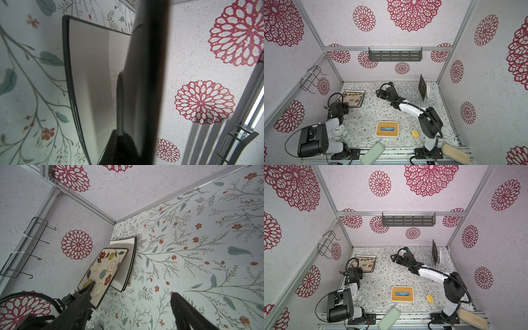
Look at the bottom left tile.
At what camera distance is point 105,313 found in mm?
417

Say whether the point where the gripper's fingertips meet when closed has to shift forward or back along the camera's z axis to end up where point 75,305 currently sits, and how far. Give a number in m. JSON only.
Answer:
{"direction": "back", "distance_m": 0.021}

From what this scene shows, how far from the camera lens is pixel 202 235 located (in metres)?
0.251

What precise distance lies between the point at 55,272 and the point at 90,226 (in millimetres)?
312

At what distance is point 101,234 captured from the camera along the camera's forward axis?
66.4 cm

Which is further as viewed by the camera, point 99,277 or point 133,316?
point 99,277

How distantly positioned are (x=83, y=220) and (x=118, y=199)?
26.8 centimetres

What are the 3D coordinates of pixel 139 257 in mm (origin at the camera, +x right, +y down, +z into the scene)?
(34, 46, 389)

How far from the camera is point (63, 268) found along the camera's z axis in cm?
50.6

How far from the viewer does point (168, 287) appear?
10.51 inches

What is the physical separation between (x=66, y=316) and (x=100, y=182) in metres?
0.510

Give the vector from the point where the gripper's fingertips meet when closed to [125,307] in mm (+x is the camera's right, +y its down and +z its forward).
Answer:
(-20, 169, 255)

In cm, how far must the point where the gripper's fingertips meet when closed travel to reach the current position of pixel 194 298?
20.6

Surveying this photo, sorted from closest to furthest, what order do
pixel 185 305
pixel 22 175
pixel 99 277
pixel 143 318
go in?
pixel 185 305, pixel 143 318, pixel 99 277, pixel 22 175

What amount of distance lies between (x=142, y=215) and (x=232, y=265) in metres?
0.369

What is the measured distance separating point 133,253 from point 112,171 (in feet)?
1.081

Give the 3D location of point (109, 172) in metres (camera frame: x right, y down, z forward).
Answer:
(-0.090, -0.287, 0.390)

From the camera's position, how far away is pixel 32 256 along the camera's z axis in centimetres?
42.3

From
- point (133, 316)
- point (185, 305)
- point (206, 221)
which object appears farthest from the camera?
point (133, 316)

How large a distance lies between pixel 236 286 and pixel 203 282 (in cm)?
5.2

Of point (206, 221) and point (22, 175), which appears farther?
point (22, 175)

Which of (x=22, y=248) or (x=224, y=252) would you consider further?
(x=22, y=248)

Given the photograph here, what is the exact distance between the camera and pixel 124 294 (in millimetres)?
373

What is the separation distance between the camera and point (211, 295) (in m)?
0.200

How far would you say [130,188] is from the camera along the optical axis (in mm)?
434

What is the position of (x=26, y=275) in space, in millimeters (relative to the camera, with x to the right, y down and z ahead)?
(-462, 125, 407)

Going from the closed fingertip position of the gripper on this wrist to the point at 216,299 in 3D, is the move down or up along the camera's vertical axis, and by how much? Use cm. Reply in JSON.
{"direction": "down", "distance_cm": 5.5}
